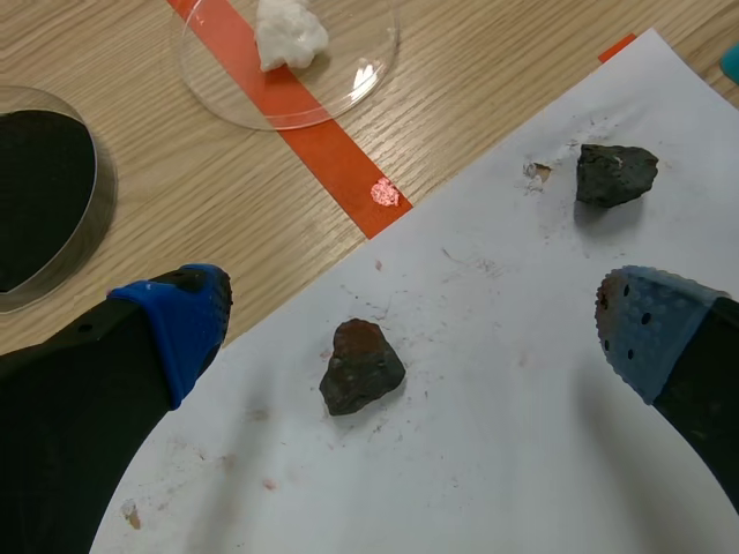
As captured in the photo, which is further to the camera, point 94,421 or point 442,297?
point 442,297

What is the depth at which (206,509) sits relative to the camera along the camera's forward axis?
0.444ft

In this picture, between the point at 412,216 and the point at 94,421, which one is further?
the point at 412,216

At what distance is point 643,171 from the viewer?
143 millimetres

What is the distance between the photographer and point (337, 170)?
167mm

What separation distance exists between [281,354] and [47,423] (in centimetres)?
8.6

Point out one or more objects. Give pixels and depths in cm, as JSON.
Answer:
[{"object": "white paper", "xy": [520, 451], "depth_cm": 13.5}, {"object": "reddish-brown mineral", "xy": [360, 367], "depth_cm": 12.7}]

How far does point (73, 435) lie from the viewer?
0.07 metres

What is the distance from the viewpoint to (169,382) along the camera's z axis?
0.294 feet

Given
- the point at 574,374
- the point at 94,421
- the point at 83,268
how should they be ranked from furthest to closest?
1. the point at 83,268
2. the point at 574,374
3. the point at 94,421

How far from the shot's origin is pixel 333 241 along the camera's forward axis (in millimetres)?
159

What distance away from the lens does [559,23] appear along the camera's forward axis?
0.593 ft

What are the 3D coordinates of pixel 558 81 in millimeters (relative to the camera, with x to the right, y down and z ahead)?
(71, -78, 173)

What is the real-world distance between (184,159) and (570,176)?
0.469 ft

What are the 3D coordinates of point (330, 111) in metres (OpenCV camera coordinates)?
(-0.016, -0.067, 0.174)

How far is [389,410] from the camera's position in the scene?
0.463ft

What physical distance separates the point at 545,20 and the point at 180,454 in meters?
0.21

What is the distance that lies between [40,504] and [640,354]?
0.353ft
